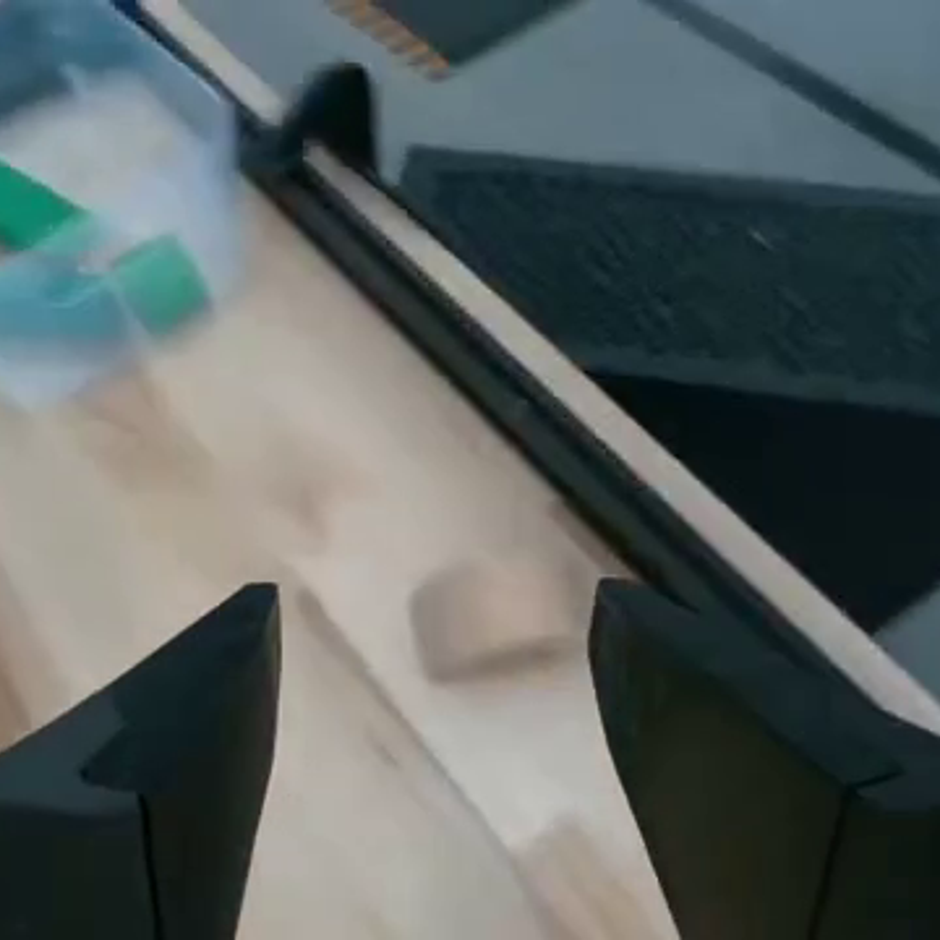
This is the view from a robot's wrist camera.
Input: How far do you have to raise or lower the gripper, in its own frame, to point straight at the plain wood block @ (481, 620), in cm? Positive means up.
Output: -9.4
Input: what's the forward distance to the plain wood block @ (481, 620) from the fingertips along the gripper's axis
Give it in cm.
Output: 16.0
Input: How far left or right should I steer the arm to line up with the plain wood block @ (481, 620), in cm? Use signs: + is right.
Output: +3.2
